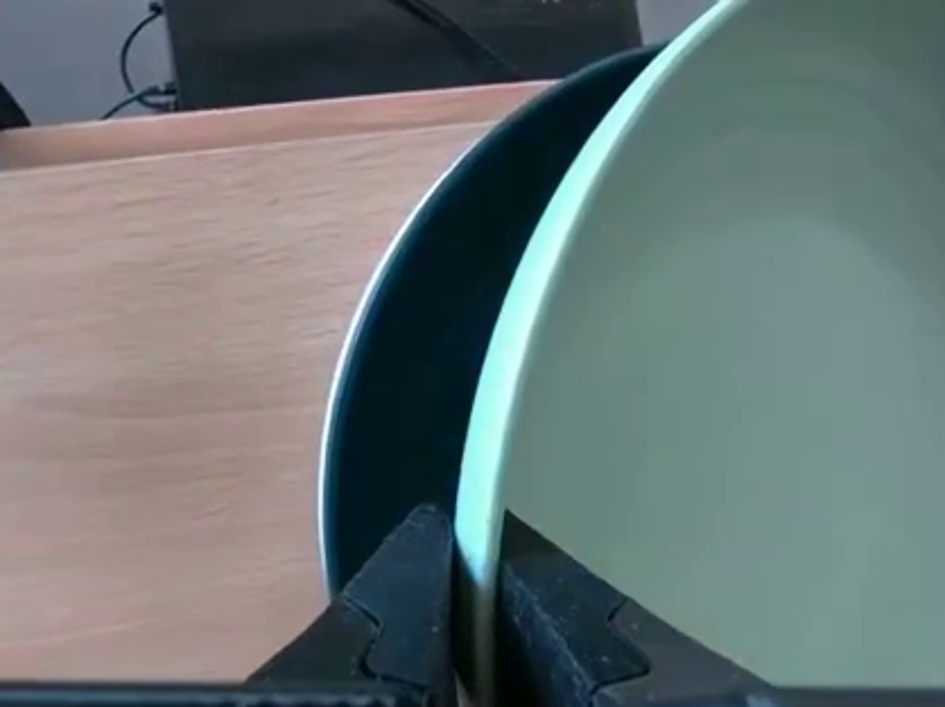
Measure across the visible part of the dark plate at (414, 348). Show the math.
Physical size: about 10.4 cm
Edge pixels: (328, 581), (549, 89)
Apparent size = sqrt((549 - 328)^2 + (581 - 89)^2) = 539 px
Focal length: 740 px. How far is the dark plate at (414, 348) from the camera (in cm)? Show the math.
Distance from the camera = focal length * physical size / apparent size = 740 * 10.4 / 539 = 14.3 cm
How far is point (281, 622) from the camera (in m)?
0.18
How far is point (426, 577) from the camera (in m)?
0.08
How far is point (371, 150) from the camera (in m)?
0.17
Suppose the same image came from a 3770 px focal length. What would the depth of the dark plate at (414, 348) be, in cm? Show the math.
Distance from the camera = focal length * physical size / apparent size = 3770 * 10.4 / 539 = 72.7 cm
